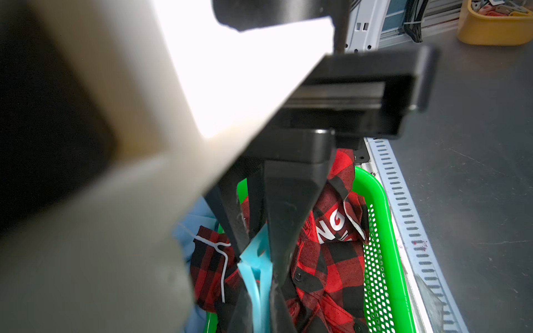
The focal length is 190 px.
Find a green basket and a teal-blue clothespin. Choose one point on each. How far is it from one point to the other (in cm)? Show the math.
Green basket: pixel (387, 305), depth: about 23.9 cm
Teal-blue clothespin: pixel (254, 266), depth: about 8.4 cm
Difference in the image plane: about 20.4 cm
Depth difference = 23.9 - 8.4 = 15.5 cm
Straight-line distance = sqrt(difference in the image plane^2 + depth difference^2) = sqrt(20.4^2 + 15.5^2) = 25.6 cm
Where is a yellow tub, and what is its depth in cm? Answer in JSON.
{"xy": [480, 29], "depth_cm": 45.3}
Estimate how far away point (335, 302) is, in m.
0.25
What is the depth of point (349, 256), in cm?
27.6
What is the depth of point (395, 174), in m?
0.38
